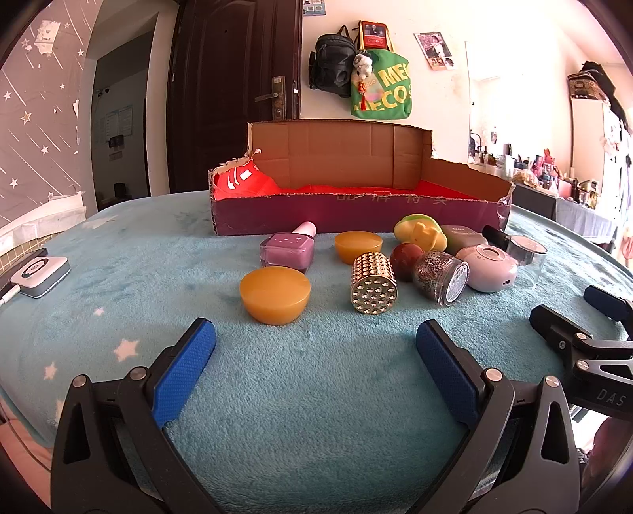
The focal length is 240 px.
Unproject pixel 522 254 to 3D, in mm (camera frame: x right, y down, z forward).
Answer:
(202, 2, 174)

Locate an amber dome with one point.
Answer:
[275, 295]

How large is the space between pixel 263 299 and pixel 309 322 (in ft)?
0.087

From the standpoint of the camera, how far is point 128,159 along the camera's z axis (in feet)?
9.953

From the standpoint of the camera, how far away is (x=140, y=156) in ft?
9.958

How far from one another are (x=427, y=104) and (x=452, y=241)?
4.402 ft

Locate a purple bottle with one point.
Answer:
(287, 251)

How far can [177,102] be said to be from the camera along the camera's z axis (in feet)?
3.312

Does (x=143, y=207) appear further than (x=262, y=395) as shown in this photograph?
Yes

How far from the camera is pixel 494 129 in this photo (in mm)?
1127

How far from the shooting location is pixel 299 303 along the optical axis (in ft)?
0.377

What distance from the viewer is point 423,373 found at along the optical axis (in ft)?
0.285

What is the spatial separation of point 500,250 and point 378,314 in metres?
0.116

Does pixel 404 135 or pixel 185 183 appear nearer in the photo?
pixel 404 135

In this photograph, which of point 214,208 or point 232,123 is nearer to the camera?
point 214,208

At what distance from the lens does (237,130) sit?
0.972m

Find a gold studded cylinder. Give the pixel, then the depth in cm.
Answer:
[372,283], 12.0 cm

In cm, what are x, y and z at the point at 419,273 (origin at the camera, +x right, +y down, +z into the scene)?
(6.5, 1.3, 14.0)

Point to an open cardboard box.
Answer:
(356, 216)

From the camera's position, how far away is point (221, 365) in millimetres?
91

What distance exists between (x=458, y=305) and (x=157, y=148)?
1642 millimetres
